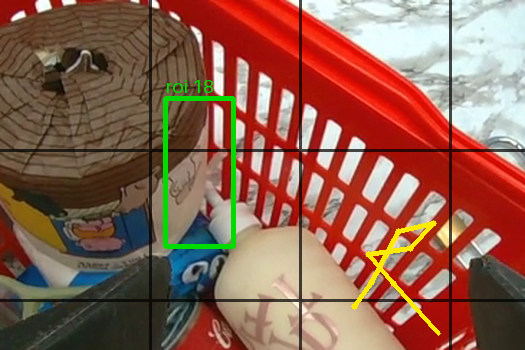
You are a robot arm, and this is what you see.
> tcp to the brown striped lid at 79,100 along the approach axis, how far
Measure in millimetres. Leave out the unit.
113
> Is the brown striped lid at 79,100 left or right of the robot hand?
left
